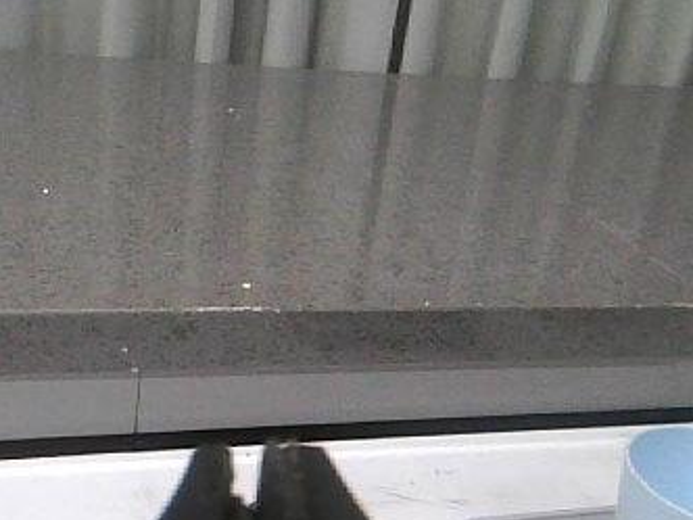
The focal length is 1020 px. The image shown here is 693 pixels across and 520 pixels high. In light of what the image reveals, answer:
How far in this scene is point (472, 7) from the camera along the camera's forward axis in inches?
50.55

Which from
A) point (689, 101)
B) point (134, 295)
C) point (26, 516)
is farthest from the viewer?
point (689, 101)

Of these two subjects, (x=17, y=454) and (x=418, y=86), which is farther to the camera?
(x=418, y=86)

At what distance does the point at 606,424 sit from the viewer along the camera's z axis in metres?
0.719

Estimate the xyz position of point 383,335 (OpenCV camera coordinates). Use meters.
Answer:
(0.022, 0.046, 0.621)

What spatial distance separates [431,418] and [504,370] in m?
0.056

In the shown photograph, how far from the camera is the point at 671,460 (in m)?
0.458

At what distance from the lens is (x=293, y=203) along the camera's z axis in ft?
2.524

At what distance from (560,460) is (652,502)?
24.7 centimetres

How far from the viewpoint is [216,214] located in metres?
0.728

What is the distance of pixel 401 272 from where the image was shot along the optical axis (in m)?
0.669

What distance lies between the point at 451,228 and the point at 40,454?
341 millimetres

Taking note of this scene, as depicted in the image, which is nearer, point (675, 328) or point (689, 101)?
point (675, 328)

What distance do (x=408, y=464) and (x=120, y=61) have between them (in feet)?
2.258

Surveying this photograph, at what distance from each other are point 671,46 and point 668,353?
0.790 metres

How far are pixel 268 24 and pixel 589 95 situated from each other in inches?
16.06

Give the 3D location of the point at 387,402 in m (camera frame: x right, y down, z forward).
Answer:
(0.026, 0.090, 0.653)

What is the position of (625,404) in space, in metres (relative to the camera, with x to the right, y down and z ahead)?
(0.189, 0.098, 0.715)

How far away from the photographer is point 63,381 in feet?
1.878

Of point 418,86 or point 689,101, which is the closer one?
point 418,86

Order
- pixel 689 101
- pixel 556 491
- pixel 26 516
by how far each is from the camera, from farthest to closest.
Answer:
pixel 689 101 → pixel 556 491 → pixel 26 516

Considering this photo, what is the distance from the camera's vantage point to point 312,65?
4.149 feet

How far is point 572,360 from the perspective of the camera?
0.676 m
